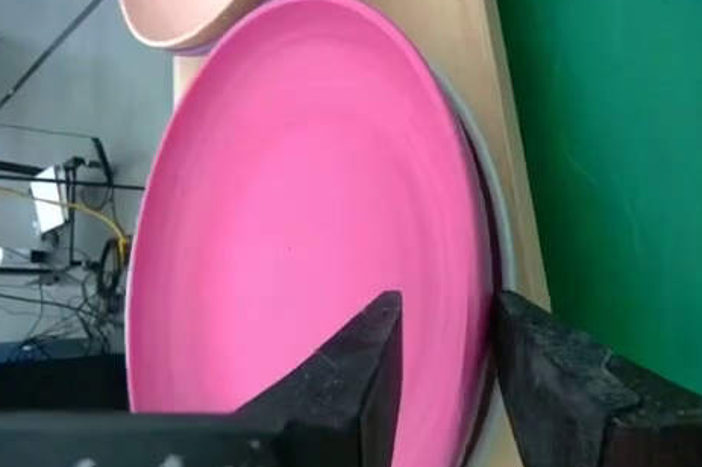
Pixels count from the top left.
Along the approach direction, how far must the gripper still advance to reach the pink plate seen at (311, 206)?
Close to 0.080 metres.
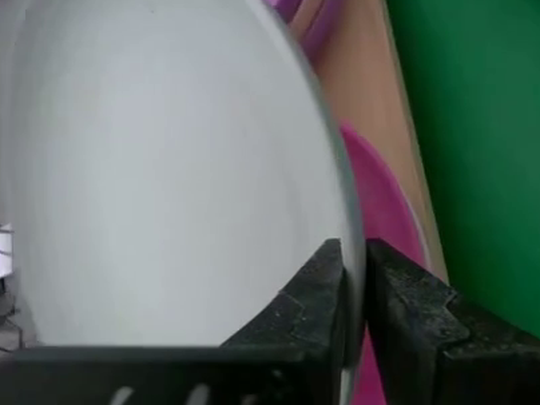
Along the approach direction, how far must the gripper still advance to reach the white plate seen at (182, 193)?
Close to 0.057 metres.
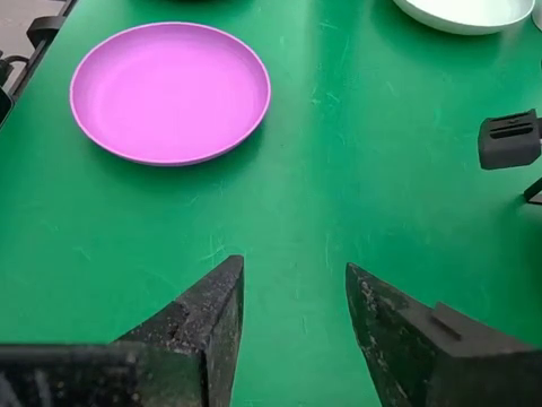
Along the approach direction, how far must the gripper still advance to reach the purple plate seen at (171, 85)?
Close to 0.303 metres.
